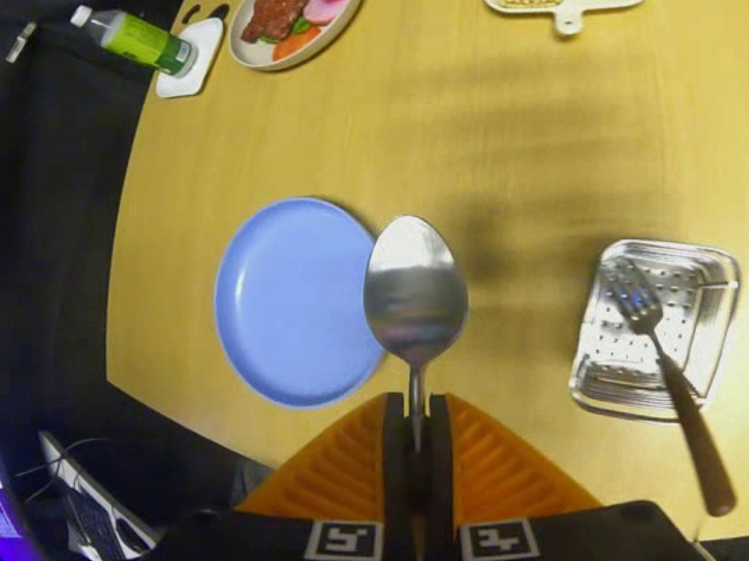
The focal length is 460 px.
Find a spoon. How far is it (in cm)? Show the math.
Location: (415, 299)
Opposite edges: (381, 344), (467, 312)
Size in pixels = √((467 − 381)² + (344 − 312)²) = 92 px
Physical size ≈ 3.0 cm
Distance from the camera = focal length × physical size / size in pixels = 460 × 3.0 / 92 = 15.0 cm
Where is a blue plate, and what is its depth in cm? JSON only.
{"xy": [290, 299], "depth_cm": 41.4}
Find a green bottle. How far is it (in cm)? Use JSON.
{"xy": [137, 38], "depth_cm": 49.4}
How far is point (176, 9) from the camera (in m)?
0.808
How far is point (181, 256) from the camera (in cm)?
51.4
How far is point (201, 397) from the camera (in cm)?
46.5
